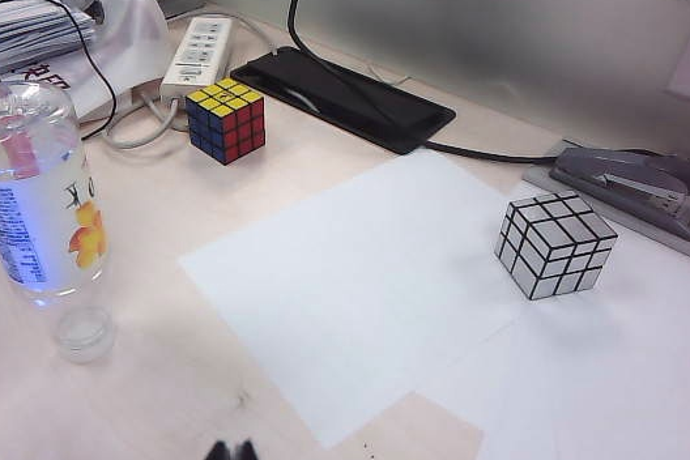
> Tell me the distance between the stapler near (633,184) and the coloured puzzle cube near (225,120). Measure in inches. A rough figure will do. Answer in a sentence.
Between the stapler near (633,184) and the coloured puzzle cube near (225,120), the distance is 15 inches.
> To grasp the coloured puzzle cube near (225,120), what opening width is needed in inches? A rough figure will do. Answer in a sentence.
The span of the coloured puzzle cube near (225,120) from edge to edge is 3 inches.
